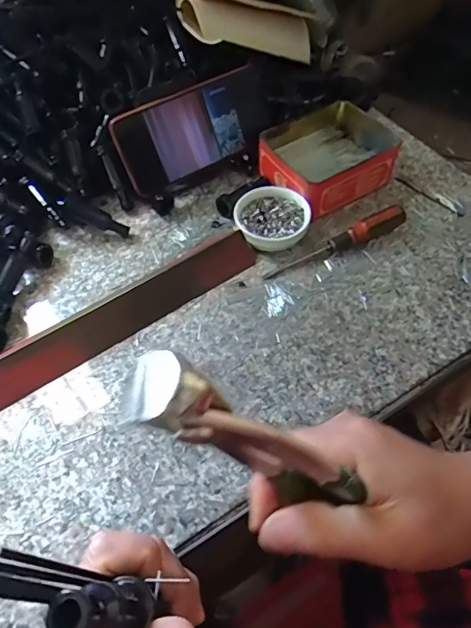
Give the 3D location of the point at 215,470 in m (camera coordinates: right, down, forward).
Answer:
(-0.014, 0.114, 0.324)

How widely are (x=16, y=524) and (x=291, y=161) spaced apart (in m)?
0.448

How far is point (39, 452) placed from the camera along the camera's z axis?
336 millimetres

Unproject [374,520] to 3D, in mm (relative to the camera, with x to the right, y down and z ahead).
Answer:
(61, 91, 196)

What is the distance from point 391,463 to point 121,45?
0.509m

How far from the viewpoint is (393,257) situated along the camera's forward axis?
0.433 metres

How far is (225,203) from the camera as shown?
45.1 centimetres

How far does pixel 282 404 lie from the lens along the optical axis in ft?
1.155

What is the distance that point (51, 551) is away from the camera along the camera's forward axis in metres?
0.297

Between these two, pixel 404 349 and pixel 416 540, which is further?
pixel 404 349

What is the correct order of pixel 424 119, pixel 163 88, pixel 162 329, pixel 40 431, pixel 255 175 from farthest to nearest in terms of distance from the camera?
pixel 424 119
pixel 255 175
pixel 163 88
pixel 162 329
pixel 40 431

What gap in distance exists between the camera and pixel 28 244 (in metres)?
0.419

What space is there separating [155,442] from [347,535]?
0.178 meters

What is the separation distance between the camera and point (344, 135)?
1.741ft

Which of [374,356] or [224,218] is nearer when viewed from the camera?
[374,356]

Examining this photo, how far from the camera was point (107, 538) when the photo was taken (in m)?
0.197

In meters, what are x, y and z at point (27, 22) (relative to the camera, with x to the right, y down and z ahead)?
(-0.212, -0.296, 0.449)

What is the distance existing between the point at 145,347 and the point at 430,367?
9.51 inches

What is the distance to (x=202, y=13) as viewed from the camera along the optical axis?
491 millimetres

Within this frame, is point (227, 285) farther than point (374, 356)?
Yes

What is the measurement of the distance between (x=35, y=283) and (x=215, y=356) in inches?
7.70

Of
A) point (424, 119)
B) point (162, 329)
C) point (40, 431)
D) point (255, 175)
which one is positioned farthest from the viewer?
point (424, 119)

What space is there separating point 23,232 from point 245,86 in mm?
270
